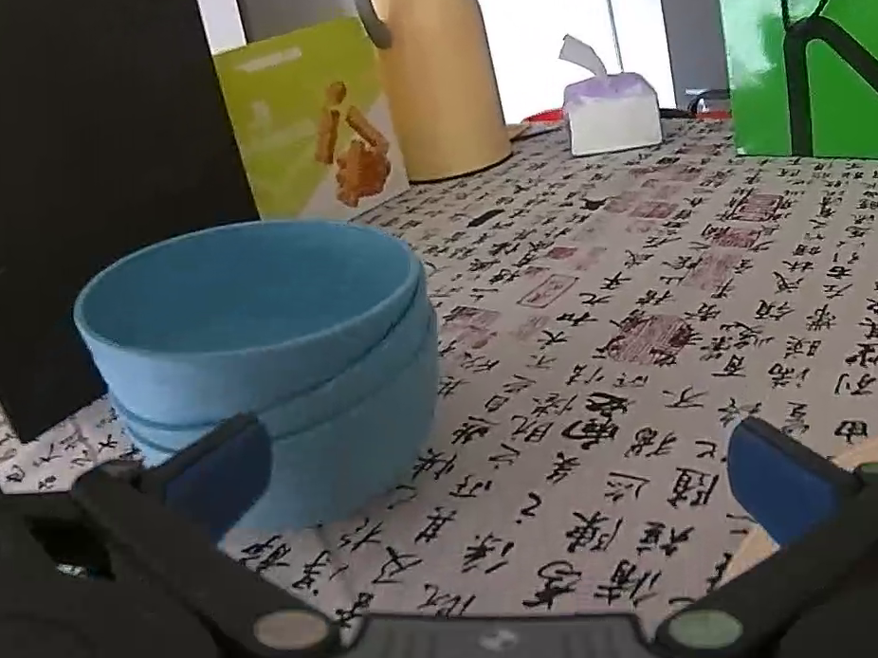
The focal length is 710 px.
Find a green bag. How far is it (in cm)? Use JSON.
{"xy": [812, 17], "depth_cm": 58.3}
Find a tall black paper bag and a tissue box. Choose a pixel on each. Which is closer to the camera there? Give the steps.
Tall black paper bag: at (44, 140), depth ≈ 41.1 cm
Tissue box: at (609, 113), depth ≈ 75.5 cm
Comparison: 41.1 < 75.5
Answer: tall black paper bag
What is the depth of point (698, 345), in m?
0.382
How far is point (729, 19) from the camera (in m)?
0.632
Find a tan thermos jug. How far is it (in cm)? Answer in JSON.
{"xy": [431, 45], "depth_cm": 74.0}
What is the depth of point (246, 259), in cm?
35.8
